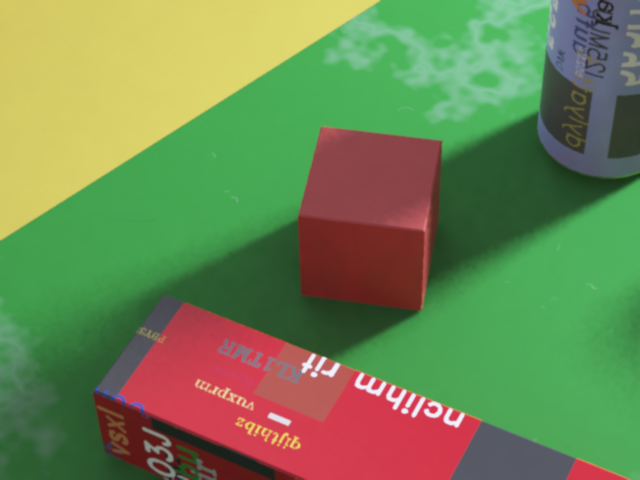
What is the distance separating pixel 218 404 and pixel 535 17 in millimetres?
268

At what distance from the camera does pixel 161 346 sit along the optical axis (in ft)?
1.961

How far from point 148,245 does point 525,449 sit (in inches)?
7.33

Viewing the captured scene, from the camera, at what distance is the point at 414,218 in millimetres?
623

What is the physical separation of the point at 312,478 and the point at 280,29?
1.338 metres

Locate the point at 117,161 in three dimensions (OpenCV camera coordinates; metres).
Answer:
(-0.203, -0.079, 1.741)

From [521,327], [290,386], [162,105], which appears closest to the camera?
[290,386]

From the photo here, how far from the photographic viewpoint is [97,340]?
64.8cm

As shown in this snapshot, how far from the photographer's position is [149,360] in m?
0.594

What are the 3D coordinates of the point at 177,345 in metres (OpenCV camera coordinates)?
(-0.049, 0.036, 0.598)

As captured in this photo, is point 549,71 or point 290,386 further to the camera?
point 549,71

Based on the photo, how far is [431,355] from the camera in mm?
640

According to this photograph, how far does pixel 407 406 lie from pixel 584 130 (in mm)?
155

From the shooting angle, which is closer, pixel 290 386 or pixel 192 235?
pixel 290 386

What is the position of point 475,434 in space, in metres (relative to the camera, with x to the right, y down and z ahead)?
(0.051, 0.064, 0.571)

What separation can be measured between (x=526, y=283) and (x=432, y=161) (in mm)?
62

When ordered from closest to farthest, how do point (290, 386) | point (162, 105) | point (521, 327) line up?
point (290, 386)
point (521, 327)
point (162, 105)

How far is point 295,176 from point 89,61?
1.172 m

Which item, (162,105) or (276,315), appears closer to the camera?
(276,315)

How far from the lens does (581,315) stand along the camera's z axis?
651 millimetres

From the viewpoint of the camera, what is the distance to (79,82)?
181.6 cm

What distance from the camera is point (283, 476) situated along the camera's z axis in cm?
56.5

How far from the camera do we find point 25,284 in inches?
26.22
